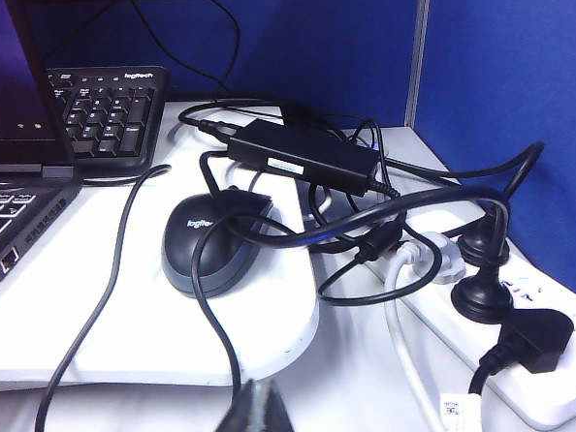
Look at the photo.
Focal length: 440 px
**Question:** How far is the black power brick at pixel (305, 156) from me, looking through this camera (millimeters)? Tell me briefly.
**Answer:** Looks like 391 mm.

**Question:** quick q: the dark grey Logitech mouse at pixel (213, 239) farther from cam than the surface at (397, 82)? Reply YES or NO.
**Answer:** NO

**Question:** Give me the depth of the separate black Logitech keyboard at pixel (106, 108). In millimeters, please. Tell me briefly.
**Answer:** Roughly 439 mm.

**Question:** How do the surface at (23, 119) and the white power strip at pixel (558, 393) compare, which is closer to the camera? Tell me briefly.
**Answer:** Looks like the white power strip at pixel (558, 393).

